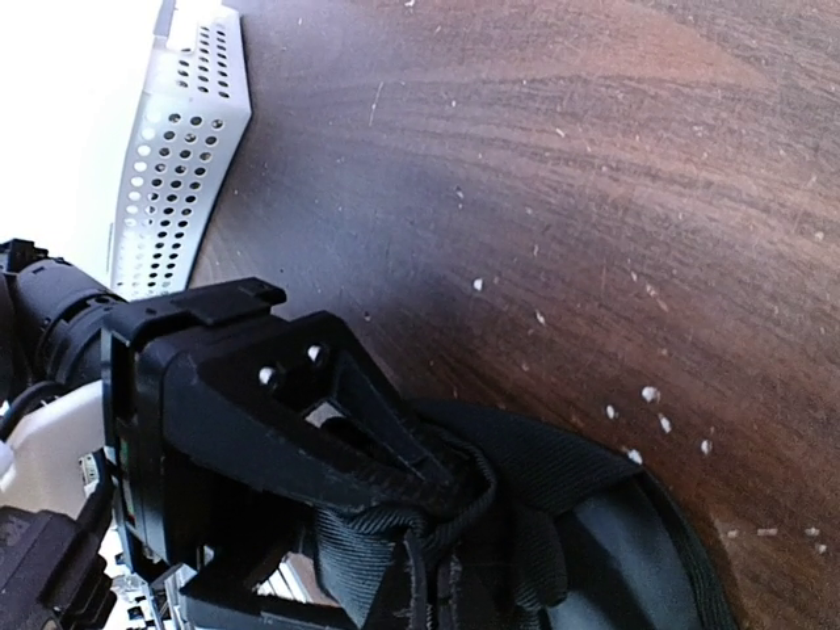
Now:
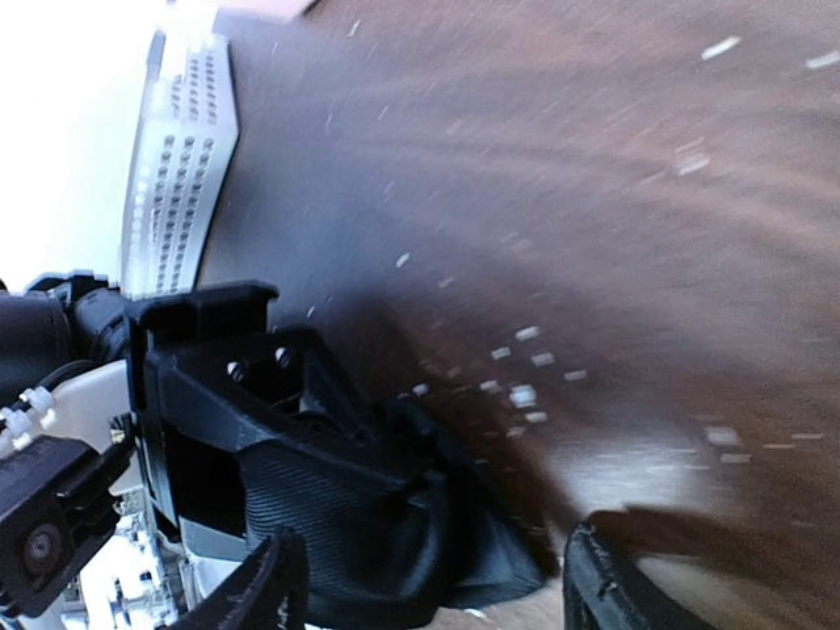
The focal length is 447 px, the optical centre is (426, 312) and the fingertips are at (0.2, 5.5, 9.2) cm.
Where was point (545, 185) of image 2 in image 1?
[690, 223]
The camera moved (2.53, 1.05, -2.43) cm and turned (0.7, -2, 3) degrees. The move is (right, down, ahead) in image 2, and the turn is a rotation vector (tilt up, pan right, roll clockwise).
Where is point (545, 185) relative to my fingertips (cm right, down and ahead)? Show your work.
In image 1: (690, 223)
Lens distortion: too large to triangulate
Depth ≈ 10.0 cm
Right of the camera ≈ 2.8 cm
Down from the camera ≈ -3.0 cm
Offset = (right, down, depth) - fingertips = (2.8, -3.0, 10.0) - (0.2, 5.5, 9.2) = (2.6, -8.5, 0.8) cm
If I closed now, would that point be between the fingertips? no
